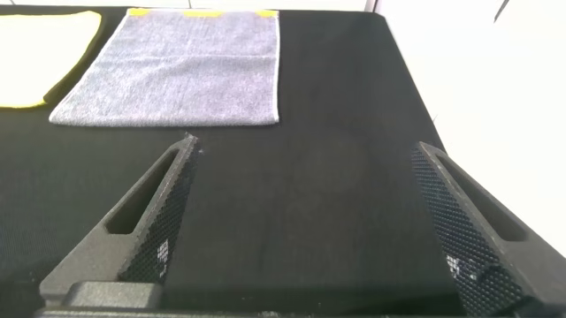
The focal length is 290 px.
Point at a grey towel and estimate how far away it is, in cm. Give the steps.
Pixel: (181, 71)
Edge pixels: (89, 68), (278, 68)
Size in the image = 278 - 89 = 189 px
True size ≈ 31.7 cm
Depth = focal length * true size / size in the image = 290 * 31.7 / 189 = 48.6 cm
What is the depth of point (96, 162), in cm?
36.1
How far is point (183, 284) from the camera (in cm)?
27.2
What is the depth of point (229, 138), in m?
0.39
